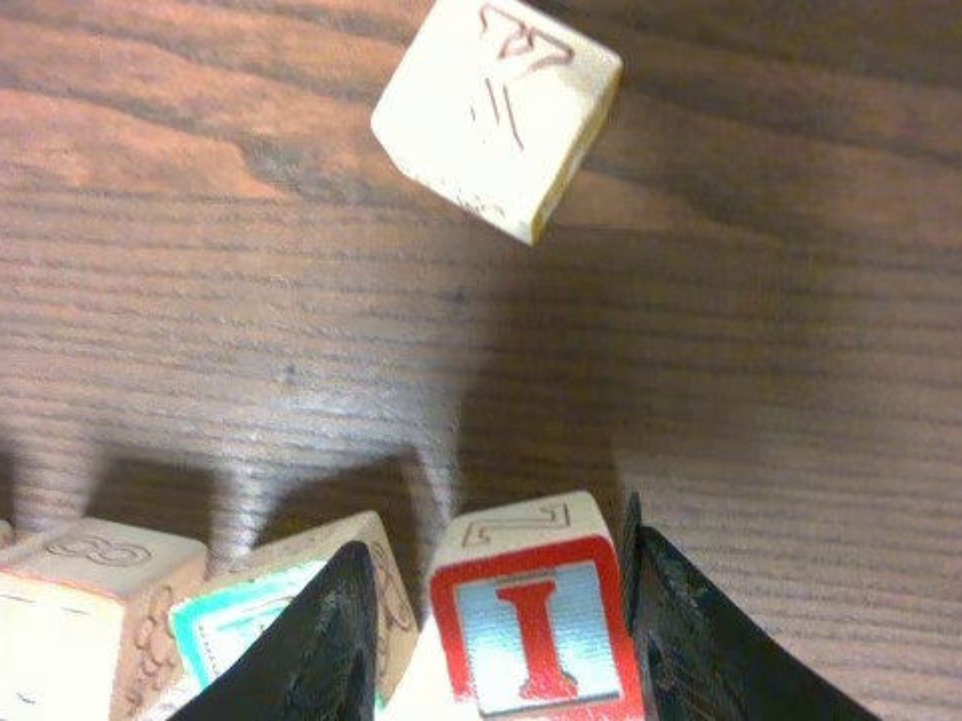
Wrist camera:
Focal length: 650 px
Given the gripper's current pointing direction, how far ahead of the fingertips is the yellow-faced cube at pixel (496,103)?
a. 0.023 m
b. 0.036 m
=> b
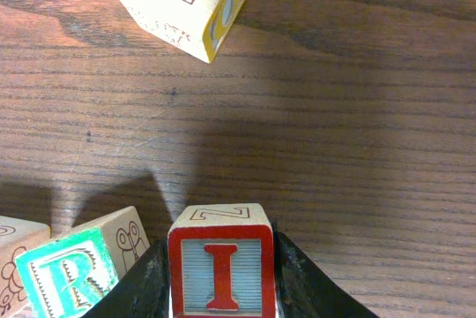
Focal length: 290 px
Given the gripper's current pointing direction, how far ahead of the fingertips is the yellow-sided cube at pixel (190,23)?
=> 0.017 m
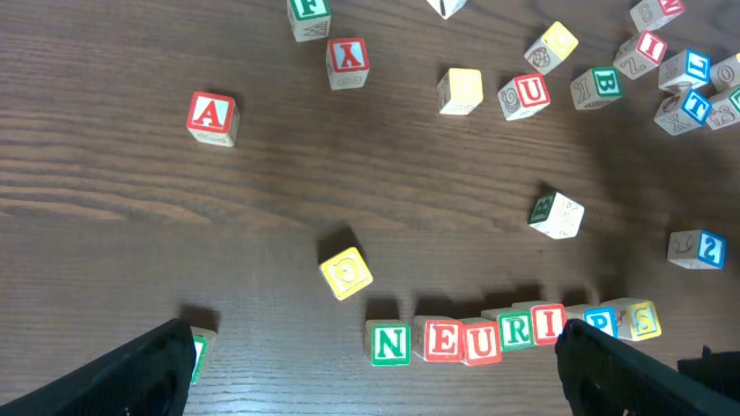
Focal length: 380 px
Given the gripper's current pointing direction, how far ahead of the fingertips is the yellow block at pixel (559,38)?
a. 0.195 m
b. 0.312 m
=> b
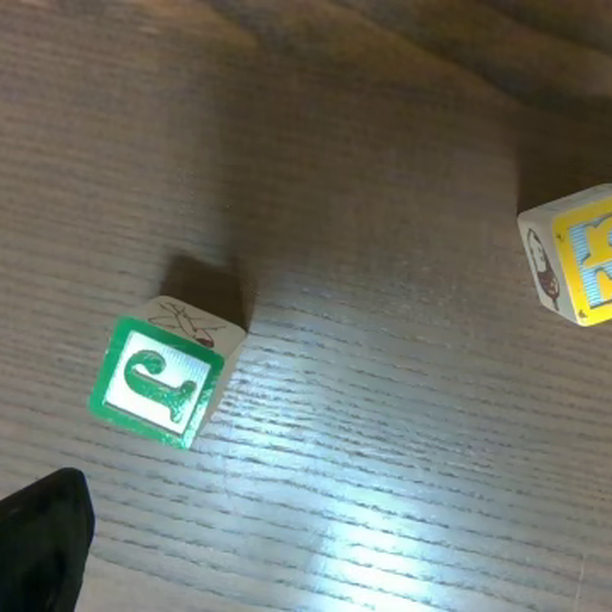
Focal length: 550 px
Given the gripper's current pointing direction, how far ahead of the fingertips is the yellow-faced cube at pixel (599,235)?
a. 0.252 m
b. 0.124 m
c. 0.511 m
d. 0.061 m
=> d
